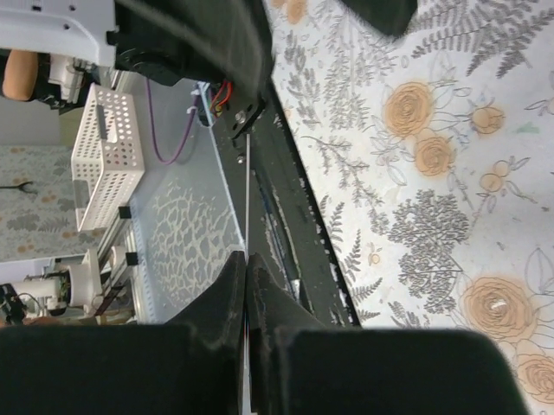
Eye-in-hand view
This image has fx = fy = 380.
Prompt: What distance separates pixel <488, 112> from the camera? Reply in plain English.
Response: It's roughly 0.239 metres from the lens.

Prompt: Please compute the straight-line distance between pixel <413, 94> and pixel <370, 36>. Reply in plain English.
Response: ~0.066 metres

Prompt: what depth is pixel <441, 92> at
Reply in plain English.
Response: That's 0.262 metres.

